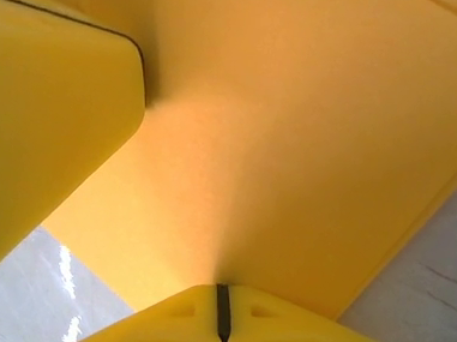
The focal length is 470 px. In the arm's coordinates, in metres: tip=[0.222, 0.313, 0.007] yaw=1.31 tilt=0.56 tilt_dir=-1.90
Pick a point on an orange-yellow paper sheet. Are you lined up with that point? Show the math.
Orange-yellow paper sheet: at (348, 16)
Where the gripper would land: (229, 308)
Offset right in the image ~ 0.018 m
Offset up in the image ~ 0.059 m
Image right, in the arm's axes = (cos(yaw), sin(yaw)) = (cos(1.31), sin(1.31)) = (0.258, 0.966)
Image up, in the arm's axes = (-sin(yaw), cos(yaw)) = (-0.966, 0.258)
Move = offset right * image right + offset up * image up = 0.018 * (0.258, 0.966) + 0.059 * (-0.966, 0.258) = (-0.052, 0.033) m
Goal = tip + move = (0.222, 0.313) + (-0.052, 0.033) = (0.170, 0.346) m
Distance to move = sqrt((-0.052)**2 + 0.033**2) = 0.062 m
Lined up (within 0.02 m)? 0.062 >= 0.02, so no
